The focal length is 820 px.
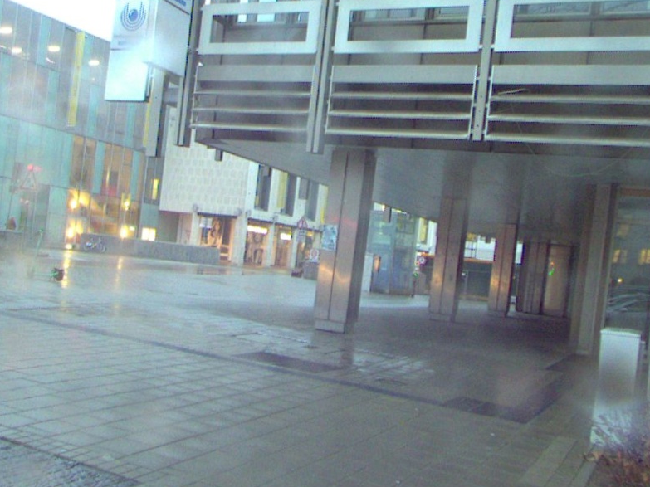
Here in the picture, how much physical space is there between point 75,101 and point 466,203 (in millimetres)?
52778

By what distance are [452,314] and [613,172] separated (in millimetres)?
7921

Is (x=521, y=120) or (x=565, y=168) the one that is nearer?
(x=521, y=120)

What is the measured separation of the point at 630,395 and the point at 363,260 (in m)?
7.20

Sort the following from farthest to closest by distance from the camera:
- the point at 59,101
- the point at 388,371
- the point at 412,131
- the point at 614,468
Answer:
the point at 59,101 > the point at 412,131 > the point at 388,371 > the point at 614,468

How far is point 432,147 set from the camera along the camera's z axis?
43.8ft

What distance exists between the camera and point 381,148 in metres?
13.8

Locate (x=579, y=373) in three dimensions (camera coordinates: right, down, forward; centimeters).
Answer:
(373, 186, 1257)

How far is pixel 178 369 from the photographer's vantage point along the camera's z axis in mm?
8624

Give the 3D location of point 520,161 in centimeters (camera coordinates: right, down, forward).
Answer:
(313, -127, 1372)

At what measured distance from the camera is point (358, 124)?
1382 cm

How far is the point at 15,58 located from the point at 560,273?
148 ft

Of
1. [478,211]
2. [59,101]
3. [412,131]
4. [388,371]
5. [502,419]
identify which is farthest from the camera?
[59,101]

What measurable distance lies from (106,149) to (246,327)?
6122cm

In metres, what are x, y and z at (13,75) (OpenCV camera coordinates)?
(-24.04, -12.56, 61.42)

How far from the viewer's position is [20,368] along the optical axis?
7522 mm

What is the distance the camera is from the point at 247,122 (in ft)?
48.0

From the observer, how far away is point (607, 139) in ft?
37.6

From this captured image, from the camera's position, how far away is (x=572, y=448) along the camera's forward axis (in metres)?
7.45

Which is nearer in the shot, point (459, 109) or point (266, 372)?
point (266, 372)

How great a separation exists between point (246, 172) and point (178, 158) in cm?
814

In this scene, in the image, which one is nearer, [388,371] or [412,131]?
[388,371]

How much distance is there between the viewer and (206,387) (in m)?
7.70
